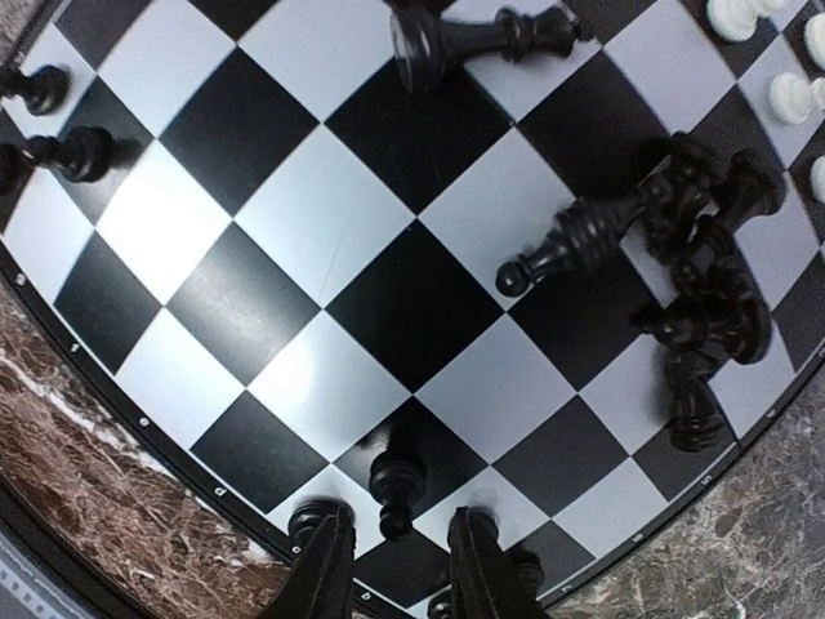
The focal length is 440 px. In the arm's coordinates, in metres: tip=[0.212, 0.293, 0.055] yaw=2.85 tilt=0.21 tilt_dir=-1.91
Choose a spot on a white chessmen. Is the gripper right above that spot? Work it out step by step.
White chessmen: at (735, 18)
Going straight down, the gripper lands at: (401, 517)
Error right in the image ≈ 0.090 m
Error up in the image ≈ 0.130 m
Image right, in the arm's axes = (cos(yaw), sin(yaw)) = (cos(2.85), sin(2.85)) = (-0.958, 0.287)
Image up, in the arm's axes = (-sin(yaw), cos(yaw)) = (-0.287, -0.958)
Move = error right × image right + error up × image up = 0.090 × (-0.958, 0.287) + 0.130 × (-0.287, -0.958) = (-0.124, -0.099) m
Goal = tip + move = (0.212, 0.293) + (-0.124, -0.099) = (0.088, 0.194) m
Distance to move = √((-0.124)² + (-0.099)²) = 0.159 m
Lined up (within 0.02 m)? 0.159 ≥ 0.02, so no
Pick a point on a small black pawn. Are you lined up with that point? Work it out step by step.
Small black pawn: at (44, 90)
Going straight down, the gripper lands at: (401, 517)
Error right in the image ≈ -0.102 m
Error up in the image ≈ 0.113 m
Image right, in the arm's axes = (cos(yaw), sin(yaw)) = (cos(2.85), sin(2.85)) = (-0.958, 0.287)
Image up, in the arm's axes = (-sin(yaw), cos(yaw)) = (-0.287, -0.958)
Move = error right × image right + error up × image up = -0.102 × (-0.958, 0.287) + 0.113 × (-0.287, -0.958) = (0.065, -0.138) m
Goal = tip + move = (0.212, 0.293) + (0.065, -0.138) = (0.277, 0.155) m
Distance to move = √(0.065² + (-0.138)²) = 0.153 m
Lined up (within 0.02 m)? 0.153 ≥ 0.02, so no
